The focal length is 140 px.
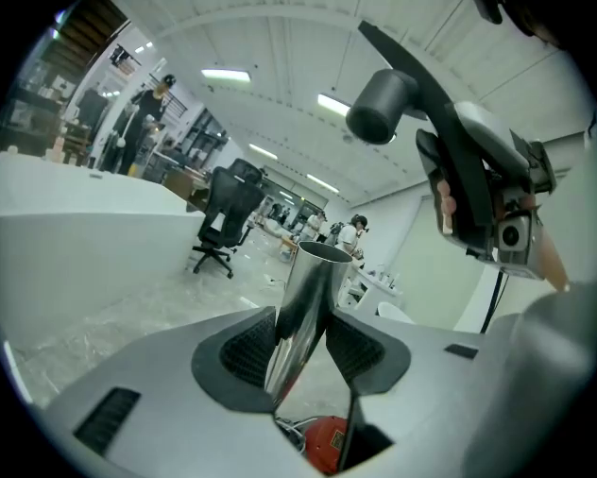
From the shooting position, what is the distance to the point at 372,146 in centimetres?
224.6

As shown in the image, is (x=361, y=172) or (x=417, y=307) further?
(x=361, y=172)

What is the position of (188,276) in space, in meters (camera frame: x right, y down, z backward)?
(-1.000, 0.341, -1.096)

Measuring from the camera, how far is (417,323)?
1.238m

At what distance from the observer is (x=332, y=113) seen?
1.969 metres

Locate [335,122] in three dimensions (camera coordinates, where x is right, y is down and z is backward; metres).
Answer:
(0.680, -2.143, -2.140)

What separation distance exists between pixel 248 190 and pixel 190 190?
130.2 centimetres

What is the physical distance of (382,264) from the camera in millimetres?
2134

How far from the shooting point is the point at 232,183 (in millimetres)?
1119

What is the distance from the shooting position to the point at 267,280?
6.373ft

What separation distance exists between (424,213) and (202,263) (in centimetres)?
329.9

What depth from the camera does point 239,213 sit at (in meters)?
1.258

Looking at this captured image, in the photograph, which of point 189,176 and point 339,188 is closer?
point 189,176

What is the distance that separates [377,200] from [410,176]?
1.571 meters

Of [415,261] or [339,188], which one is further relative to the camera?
[339,188]

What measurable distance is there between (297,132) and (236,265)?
332.7cm

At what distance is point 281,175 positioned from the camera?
15.178 feet
